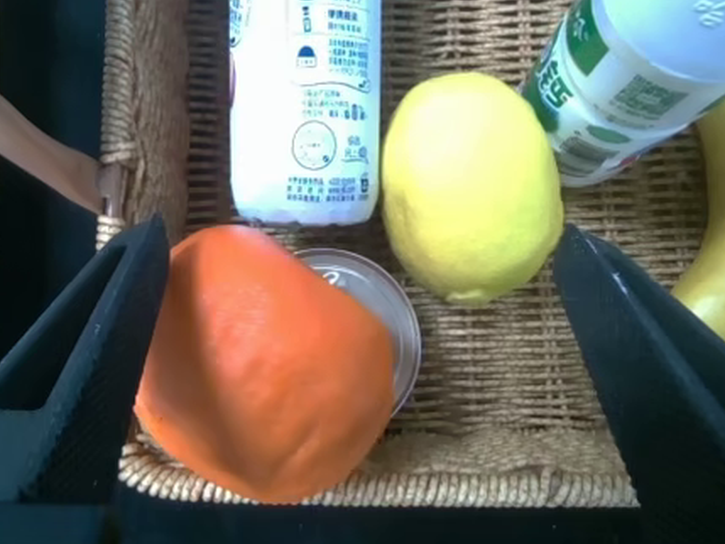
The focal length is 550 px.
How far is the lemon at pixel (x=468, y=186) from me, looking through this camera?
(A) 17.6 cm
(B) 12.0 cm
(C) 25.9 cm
(A) 17.6 cm
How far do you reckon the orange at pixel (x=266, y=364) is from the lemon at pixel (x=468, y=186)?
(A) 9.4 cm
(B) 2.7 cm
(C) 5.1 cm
(A) 9.4 cm
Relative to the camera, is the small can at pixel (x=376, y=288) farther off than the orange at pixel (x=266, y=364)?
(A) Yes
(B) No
(A) Yes
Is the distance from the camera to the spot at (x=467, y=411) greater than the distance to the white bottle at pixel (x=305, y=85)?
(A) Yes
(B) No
(A) Yes
